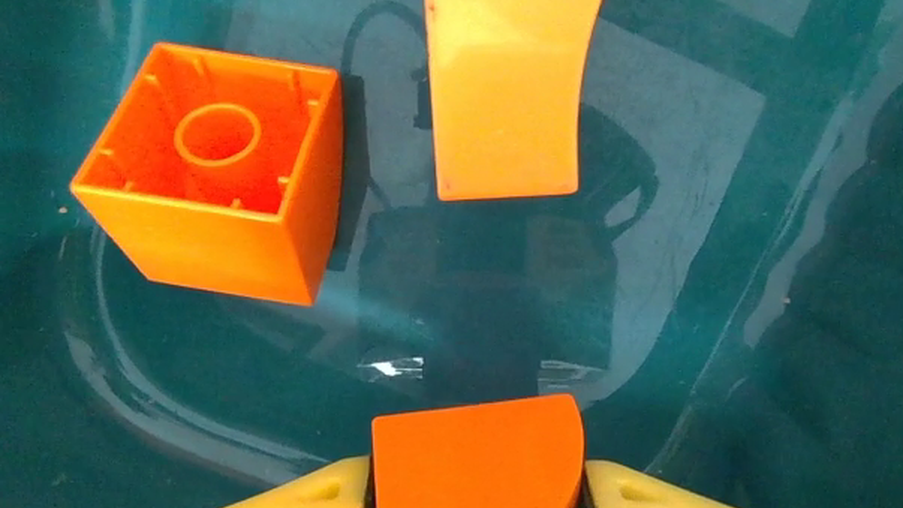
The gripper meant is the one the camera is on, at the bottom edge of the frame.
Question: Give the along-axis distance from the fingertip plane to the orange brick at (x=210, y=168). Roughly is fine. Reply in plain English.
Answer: Approximately 0.02 meters.

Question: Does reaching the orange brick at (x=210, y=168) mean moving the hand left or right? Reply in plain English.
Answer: Left, no doubt.

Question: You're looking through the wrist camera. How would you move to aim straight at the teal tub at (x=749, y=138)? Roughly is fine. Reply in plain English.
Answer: 0.05 meters to the right and 0.05 meters up should do it.

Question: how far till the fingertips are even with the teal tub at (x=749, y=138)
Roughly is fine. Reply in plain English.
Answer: About 0.04 meters, forward only.

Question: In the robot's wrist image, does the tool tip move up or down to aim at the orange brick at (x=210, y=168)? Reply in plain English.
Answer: It has to go up to point at the orange brick at (x=210, y=168).

